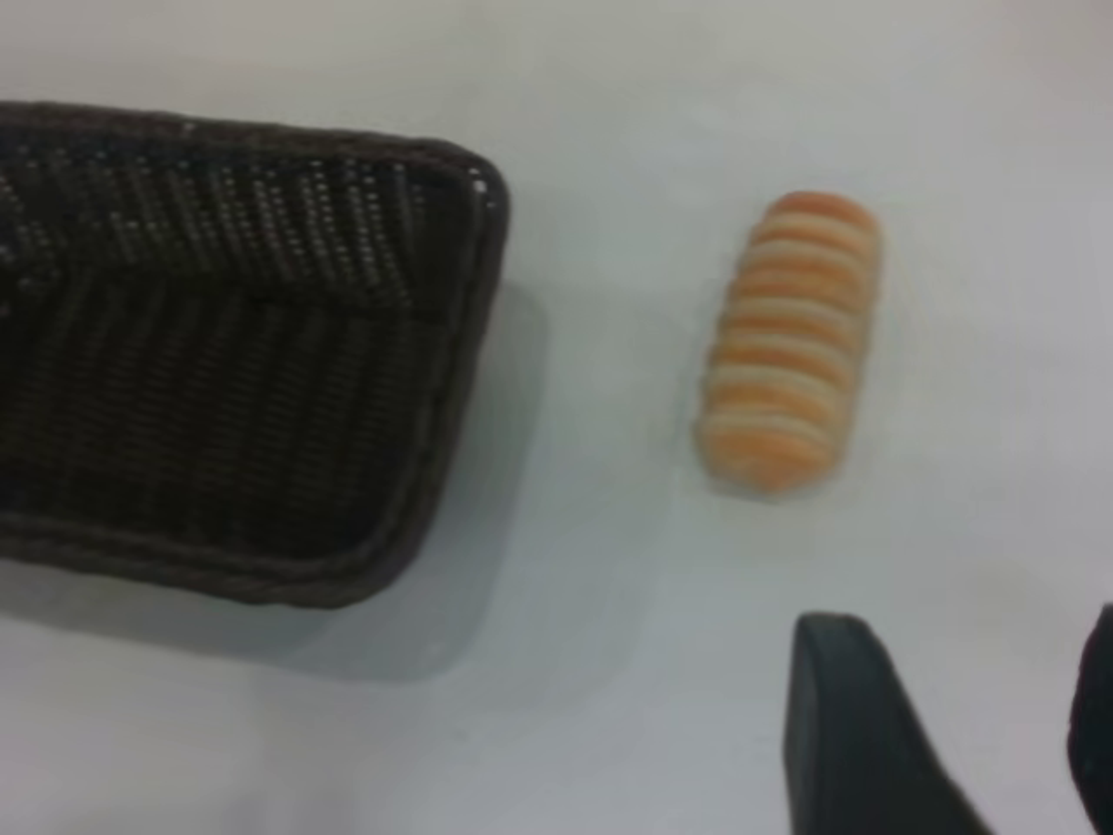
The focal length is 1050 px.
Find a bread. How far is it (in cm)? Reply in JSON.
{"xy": [786, 340], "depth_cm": 44.0}
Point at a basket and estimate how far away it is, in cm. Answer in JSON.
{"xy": [484, 280], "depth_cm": 40.0}
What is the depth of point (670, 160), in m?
0.550
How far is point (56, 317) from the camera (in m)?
0.523
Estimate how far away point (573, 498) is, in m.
0.458
